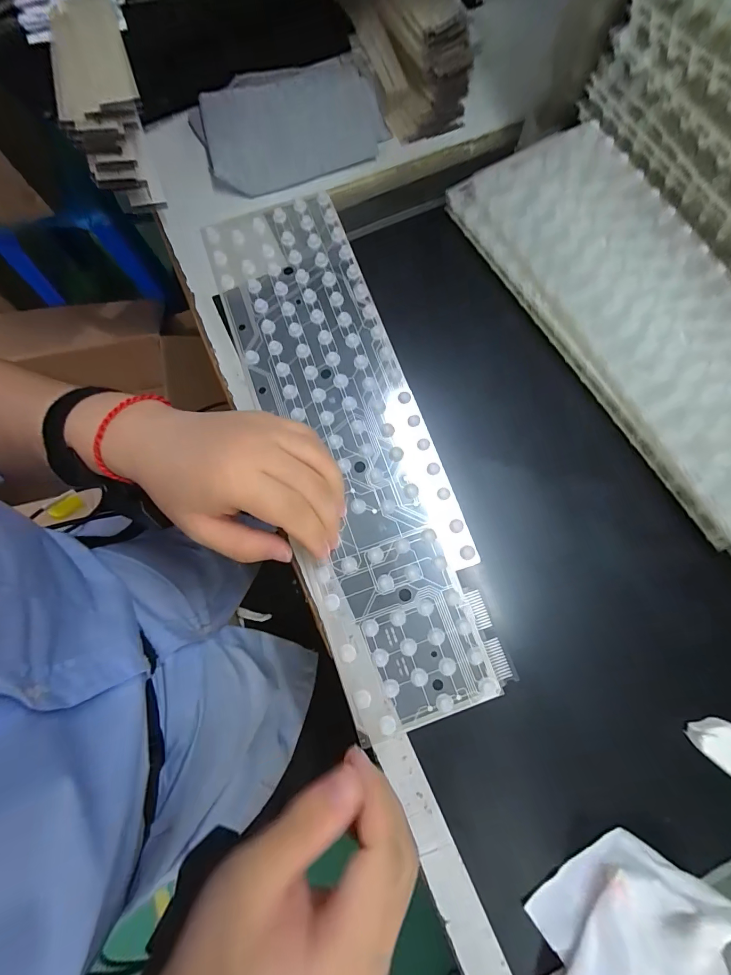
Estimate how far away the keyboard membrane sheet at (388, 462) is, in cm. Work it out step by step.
Edges: (270, 207), (442, 717)
Real size ≈ 39.1 cm
Size in the image = √((442 − 270)² + (717 − 207)²) = 538 px
Focal length ≈ 380 px
Distance from the camera = focal length × real size ÷ size in the image = 380 × 39.1 ÷ 538 = 27.6 cm
